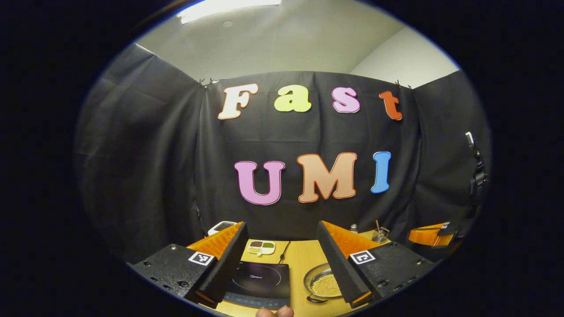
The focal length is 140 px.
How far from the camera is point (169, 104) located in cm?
58.2

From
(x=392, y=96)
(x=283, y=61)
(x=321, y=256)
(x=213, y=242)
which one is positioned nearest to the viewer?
(x=213, y=242)

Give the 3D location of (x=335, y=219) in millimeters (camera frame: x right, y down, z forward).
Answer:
(326, 407, 760)

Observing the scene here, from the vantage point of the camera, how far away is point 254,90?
2.646 ft

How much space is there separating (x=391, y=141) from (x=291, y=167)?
0.678 m

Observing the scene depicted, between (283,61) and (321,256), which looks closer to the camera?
(321,256)

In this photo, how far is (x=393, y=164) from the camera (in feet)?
2.324

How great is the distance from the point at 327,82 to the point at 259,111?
497mm

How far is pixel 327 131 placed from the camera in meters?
0.742

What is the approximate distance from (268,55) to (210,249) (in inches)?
89.88

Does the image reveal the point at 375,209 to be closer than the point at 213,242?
No

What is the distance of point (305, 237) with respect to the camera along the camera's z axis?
2.548ft

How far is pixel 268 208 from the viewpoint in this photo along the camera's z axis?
0.783m

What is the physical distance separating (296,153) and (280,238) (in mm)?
622

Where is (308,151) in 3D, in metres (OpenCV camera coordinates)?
(0.140, -0.058, 0.752)

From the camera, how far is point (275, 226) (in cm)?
78.6

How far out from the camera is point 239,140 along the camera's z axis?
2.614ft

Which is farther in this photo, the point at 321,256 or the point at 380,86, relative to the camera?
the point at 380,86

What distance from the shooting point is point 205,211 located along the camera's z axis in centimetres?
81.8

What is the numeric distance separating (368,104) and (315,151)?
1.692ft

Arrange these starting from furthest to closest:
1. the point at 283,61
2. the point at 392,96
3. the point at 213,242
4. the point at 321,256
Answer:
the point at 283,61, the point at 392,96, the point at 321,256, the point at 213,242

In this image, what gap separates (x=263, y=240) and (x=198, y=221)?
19.03 inches

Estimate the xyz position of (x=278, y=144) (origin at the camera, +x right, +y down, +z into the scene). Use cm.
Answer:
(-2.0, -10.6, 76.9)
